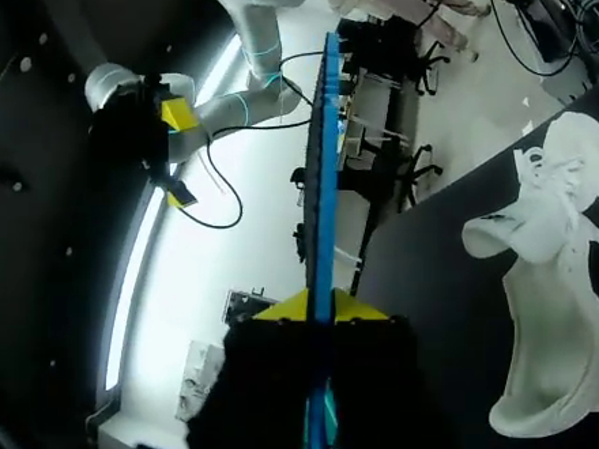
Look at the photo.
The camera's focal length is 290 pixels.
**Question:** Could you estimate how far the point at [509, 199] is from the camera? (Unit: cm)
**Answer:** Its depth is about 31.4 cm.

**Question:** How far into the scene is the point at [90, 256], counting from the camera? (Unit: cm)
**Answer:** I'd estimate 270.1 cm.

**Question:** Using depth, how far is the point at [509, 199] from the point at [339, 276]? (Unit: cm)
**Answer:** Somewhere around 306.3 cm.

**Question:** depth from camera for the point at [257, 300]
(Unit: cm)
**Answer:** Its depth is about 269.6 cm.

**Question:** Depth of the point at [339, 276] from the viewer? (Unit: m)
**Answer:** 3.303 m, roughly.

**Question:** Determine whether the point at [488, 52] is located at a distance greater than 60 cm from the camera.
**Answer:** Yes

